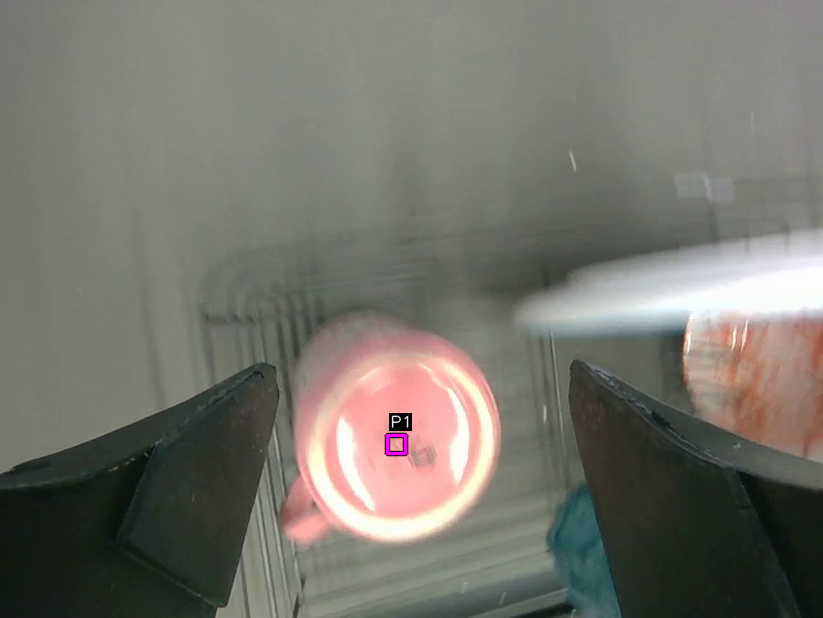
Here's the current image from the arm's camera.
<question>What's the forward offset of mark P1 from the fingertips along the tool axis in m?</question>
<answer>0.008 metres.</answer>
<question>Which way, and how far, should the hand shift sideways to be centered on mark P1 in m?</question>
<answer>0.010 metres to the left.</answer>
